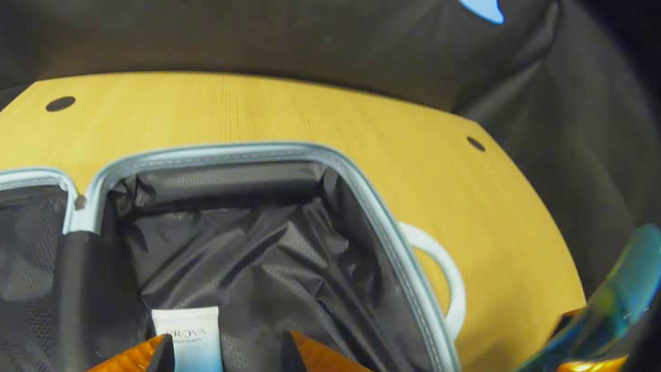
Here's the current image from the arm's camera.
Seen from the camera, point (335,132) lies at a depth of 454 millimetres.
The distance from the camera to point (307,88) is 550 millimetres.
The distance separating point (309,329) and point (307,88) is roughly 483 millimetres.
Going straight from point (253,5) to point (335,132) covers 279 millimetres.
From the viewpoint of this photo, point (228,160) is 239 millimetres away.
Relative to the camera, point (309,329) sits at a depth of 209 millimetres.
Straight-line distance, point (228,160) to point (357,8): 435 millimetres.
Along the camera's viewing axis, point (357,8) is 453 millimetres out.
